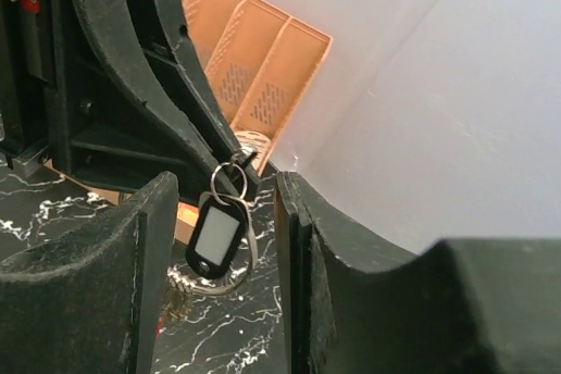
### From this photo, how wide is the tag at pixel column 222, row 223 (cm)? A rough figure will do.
About 2 centimeters.

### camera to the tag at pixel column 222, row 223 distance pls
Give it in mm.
About 189 millimeters.

